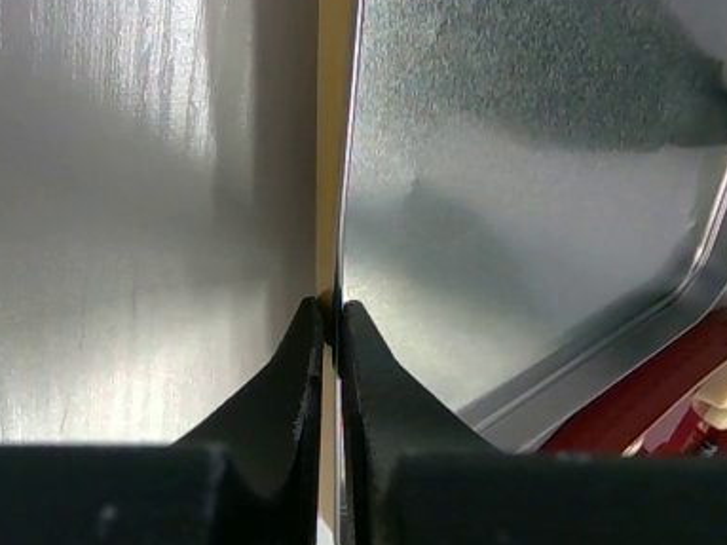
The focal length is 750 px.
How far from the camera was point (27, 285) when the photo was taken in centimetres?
12.0

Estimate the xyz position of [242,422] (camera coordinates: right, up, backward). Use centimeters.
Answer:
(-1.4, -1.7, -8.5)

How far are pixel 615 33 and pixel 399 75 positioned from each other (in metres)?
0.072

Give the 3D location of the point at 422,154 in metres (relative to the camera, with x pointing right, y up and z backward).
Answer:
(0.013, 0.026, -0.160)

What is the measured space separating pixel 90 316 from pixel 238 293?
0.102ft

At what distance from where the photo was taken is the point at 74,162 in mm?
113

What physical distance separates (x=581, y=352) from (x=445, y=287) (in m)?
0.104

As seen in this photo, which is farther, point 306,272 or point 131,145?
point 306,272

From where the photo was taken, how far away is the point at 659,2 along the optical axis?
7.36 inches

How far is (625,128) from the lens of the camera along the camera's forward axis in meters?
0.211

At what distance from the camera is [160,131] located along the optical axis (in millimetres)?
119

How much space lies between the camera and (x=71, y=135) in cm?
11.0

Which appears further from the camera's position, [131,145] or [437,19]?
[437,19]

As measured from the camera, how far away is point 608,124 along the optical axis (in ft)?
0.669

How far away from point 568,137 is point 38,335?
137 millimetres

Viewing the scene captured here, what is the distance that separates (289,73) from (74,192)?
4.1cm

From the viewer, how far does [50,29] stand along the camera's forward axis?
0.099 metres

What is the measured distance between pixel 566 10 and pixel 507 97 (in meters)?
0.023

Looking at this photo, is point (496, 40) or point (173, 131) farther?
point (496, 40)

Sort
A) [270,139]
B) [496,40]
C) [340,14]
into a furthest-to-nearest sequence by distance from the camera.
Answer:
[496,40], [270,139], [340,14]

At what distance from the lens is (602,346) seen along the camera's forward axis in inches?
11.28

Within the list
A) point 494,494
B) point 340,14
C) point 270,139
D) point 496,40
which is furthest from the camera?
point 496,40

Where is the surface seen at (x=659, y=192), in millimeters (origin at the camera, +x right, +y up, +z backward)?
(98, 27, -248)
